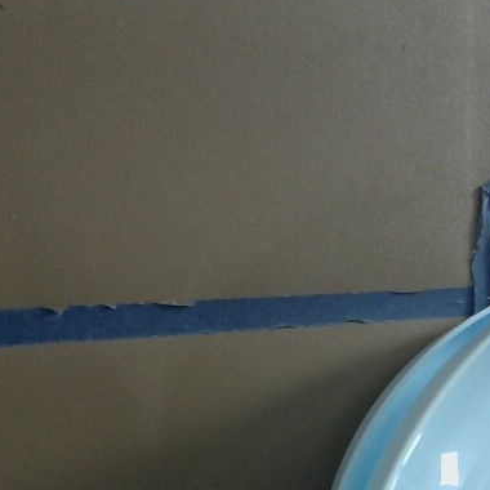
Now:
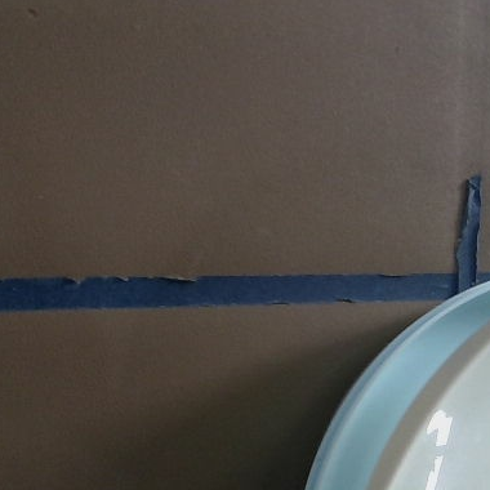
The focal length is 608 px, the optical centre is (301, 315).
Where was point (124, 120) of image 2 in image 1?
[107, 128]
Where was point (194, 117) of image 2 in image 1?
[185, 124]
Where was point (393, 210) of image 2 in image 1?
[404, 221]
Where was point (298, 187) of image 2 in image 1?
[302, 198]
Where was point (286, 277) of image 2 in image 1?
[292, 298]
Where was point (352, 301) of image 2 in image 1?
[363, 321]
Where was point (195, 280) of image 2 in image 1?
[191, 305]
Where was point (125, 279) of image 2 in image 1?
[113, 306]
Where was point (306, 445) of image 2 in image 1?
[318, 482]
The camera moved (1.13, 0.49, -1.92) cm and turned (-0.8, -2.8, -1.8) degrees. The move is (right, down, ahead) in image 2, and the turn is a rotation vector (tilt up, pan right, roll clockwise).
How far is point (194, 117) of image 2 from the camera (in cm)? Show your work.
In image 1: (185, 124)
Lens distortion: small
Corrected for the turn = (185, 124) rotated by (0.8, 2.8, 1.8) degrees = (221, 113)
Shift in x = 221 − 194 = 27 px
Pixels from centre = 221 − 301 = -80 px
Depth = (focal length × move right − pixels from centre × move ahead) ÷ shift = (608 × 1.13 − (-80) × (-1.92)) ÷ 27 = (687.04 − 153.6) ÷ 27 = 533.44 ÷ 27 = 19.8 cm
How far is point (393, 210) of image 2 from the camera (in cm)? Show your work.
In image 1: (404, 221)
Lens distortion: small
Corrected for the turn = (404, 221) rotated by (0.8, 2.8, 1.8) degrees = (438, 215)
Shift in x = 438 − 393 = 45 px
Pixels from centre = 438 − 301 = 137 px
Depth = (focal length × move right − pixels from centre × move ahead) ÷ shift = (608 × 1.13 − 137 × (-1.92)) ÷ 45 = (687.04 − (-263.04)) ÷ 45 = 950.08 ÷ 45 = 21.1 cm
